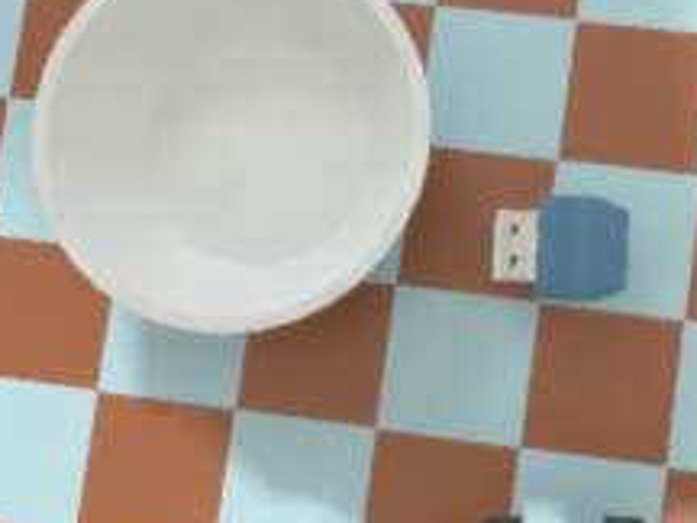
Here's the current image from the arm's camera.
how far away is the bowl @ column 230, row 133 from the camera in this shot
approximately 172 millimetres
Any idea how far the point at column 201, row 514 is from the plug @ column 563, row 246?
approximately 94 millimetres
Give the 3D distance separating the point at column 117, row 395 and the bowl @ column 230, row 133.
approximately 61 millimetres
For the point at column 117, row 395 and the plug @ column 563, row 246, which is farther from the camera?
the point at column 117, row 395
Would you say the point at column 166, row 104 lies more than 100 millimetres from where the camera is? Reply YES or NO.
YES
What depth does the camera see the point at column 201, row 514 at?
approximately 164 millimetres
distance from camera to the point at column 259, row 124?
approximately 171 millimetres
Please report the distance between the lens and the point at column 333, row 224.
approximately 161 millimetres
